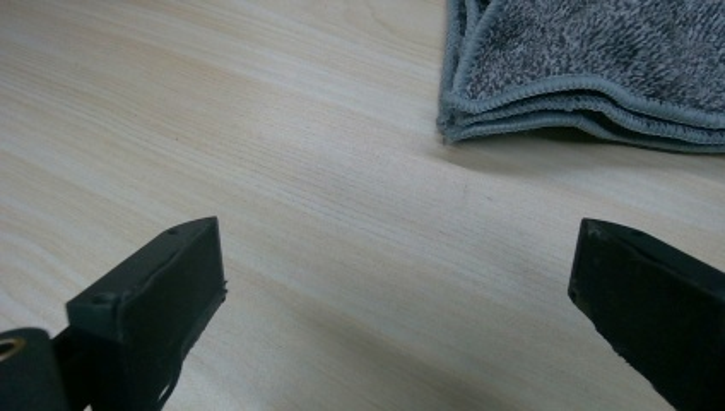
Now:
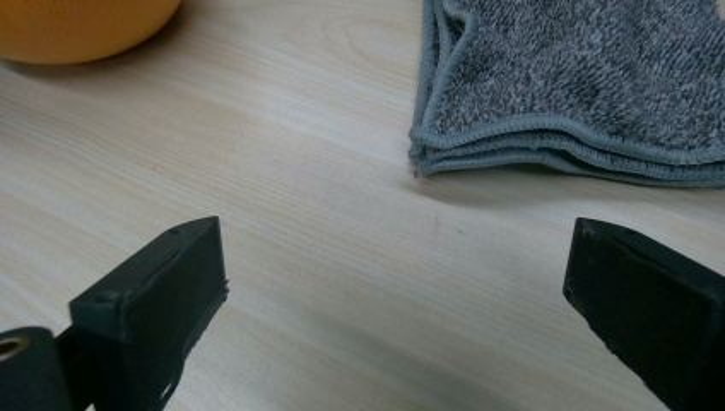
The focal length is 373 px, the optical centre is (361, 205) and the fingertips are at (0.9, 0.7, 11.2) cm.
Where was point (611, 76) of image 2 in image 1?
[649, 36]
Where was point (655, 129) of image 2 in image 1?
[695, 91]
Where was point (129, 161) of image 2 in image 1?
[152, 132]
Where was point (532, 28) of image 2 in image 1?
out of view
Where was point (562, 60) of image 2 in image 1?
[598, 21]
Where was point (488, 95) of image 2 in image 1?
[518, 60]
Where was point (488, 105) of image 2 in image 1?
[520, 68]
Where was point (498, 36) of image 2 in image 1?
[527, 3]
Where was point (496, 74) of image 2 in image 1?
[525, 41]
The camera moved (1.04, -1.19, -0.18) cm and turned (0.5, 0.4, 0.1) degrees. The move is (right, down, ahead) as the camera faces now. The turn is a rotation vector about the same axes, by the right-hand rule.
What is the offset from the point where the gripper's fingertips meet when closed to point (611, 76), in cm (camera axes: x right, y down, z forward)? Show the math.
In image 1: (649, 36)
Lens distortion: small
Without the rotation = (649, 36) rotated by (-0.5, -0.4, -0.1) degrees = (643, 40)
Shift in y = 40 - 76 = -36 px
Pixels from centre = 40 - 205 = -165 px
Depth = (focal length * move down - pixels from centre * move ahead) / shift = (373 * (-1.19) - (-165) * (-0.18)) / (-36) = (-443.87 - 29.7) / (-36) = -473.57 / (-36) = 13.2 cm
Right of the camera = (x - centre x) * depth / focal length = (611 - 361) * 13.2 / 373 = 8.8 cm
Down from the camera = (y - centre y) * depth / focal length = (76 - 205) * 13.2 / 373 = -4.6 cm
Offset = (right, down, depth) - fingertips = (8.8, -4.6, 13.2) - (0.9, 0.7, 11.2) = (7.9, -5.3, 2.0) cm
Between the fingers? no
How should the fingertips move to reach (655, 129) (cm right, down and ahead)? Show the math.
In image 1: (695, 91)
Lens distortion: small
Without the rotation = (695, 91) rotated by (-0.5, -0.4, -0.1) degrees = (689, 95)
Shift in x = 689 - 655 = 34 px
Pixels from centre = 689 - 361 = 328 px
Depth = (focal length * move right - pixels from centre * move ahead) / shift = (373 * 1.04 - 328 * (-0.18)) / 34 = (387.92 - (-59.04)) / 34 = 446.96 / 34 = 13.1 cm
Right of the camera = (x - centre x) * depth / focal length = (655 - 361) * 13.1 / 373 = 10.3 cm
Down from the camera = (y - centre y) * depth / focal length = (129 - 205) * 13.1 / 373 = -2.7 cm
Offset = (right, down, depth) - fingertips = (10.3, -2.7, 13.1) - (0.9, 0.7, 11.2) = (9.4, -3.4, 1.9) cm
Between the fingers? no
